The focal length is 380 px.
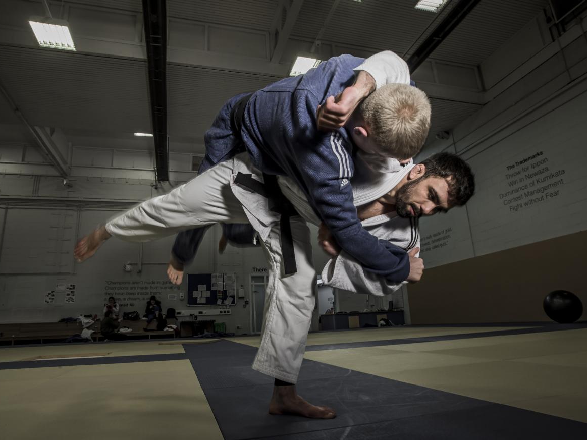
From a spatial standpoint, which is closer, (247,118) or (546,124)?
(247,118)

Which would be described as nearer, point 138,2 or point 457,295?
point 138,2

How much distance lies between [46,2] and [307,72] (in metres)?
6.18

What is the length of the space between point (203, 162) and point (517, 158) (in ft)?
24.1

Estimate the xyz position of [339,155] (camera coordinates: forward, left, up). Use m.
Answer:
(1.15, -0.14, 0.20)

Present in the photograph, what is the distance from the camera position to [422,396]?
1.41 meters

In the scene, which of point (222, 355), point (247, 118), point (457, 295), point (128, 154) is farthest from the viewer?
point (128, 154)

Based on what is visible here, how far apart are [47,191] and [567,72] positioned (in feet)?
41.3

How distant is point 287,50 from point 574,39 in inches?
189

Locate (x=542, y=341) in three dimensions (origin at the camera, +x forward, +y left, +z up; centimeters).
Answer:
(324, -213, -104)

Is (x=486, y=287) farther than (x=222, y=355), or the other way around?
(x=486, y=287)

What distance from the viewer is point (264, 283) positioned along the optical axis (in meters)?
12.1

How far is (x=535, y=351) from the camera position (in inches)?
103

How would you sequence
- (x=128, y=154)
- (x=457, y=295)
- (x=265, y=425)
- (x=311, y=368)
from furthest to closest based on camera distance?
(x=128, y=154) > (x=457, y=295) > (x=311, y=368) > (x=265, y=425)

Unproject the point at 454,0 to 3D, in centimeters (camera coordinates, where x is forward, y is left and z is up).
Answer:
(603, -256, 350)

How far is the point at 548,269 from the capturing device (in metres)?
6.51

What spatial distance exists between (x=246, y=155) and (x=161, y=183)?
1097cm

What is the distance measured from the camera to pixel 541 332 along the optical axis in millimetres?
4159

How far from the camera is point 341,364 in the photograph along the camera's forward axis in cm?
250

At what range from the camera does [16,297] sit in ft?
32.8

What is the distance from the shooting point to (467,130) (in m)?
8.65

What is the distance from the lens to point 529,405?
1235 millimetres

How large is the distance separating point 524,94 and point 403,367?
23.0ft
